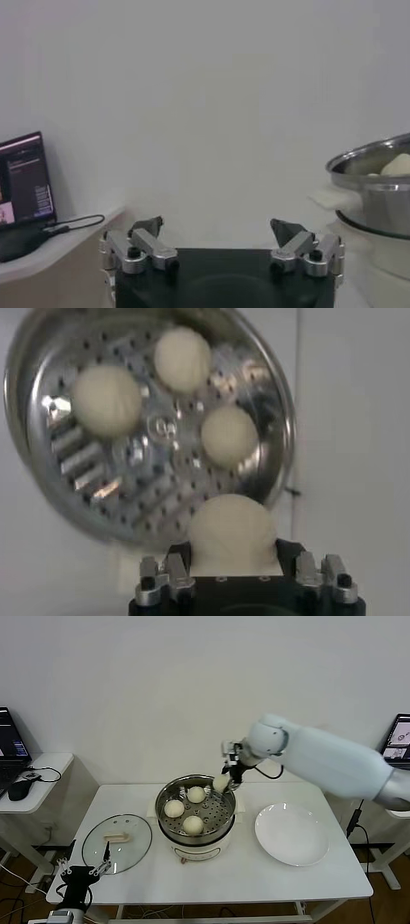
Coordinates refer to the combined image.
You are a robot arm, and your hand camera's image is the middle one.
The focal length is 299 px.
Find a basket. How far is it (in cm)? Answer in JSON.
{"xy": [148, 503], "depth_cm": 34.8}
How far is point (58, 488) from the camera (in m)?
0.301
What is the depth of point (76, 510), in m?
0.303
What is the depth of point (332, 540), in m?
0.507
